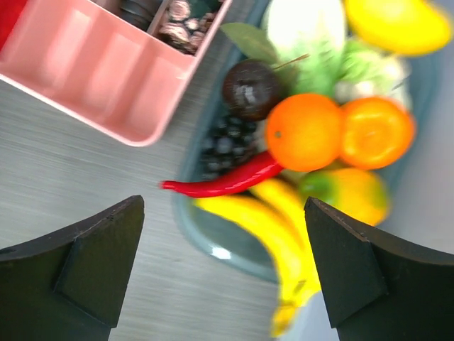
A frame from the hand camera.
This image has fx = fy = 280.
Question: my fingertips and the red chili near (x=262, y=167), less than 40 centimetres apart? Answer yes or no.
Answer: Yes.

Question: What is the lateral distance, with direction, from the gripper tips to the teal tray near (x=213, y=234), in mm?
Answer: Approximately 15 millimetres to the left.

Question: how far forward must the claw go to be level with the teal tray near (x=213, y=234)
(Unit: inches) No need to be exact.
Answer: It's 3 inches.

